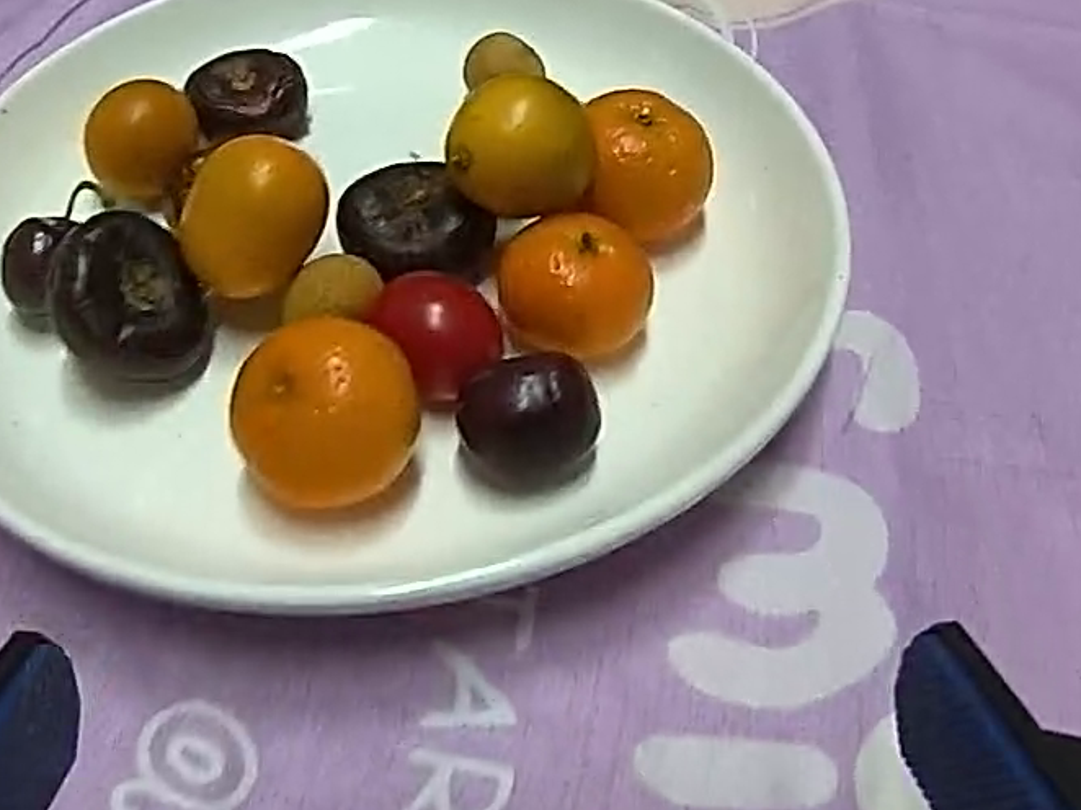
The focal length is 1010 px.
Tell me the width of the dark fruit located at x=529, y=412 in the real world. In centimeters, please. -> I'd estimate 3.1 centimeters.
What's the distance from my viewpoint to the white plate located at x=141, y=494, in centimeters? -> Estimated at 22.6 centimeters.
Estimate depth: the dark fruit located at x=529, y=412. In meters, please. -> Depth: 0.214 meters.
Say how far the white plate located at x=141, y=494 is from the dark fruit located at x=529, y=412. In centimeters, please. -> The distance is about 9.4 centimeters.
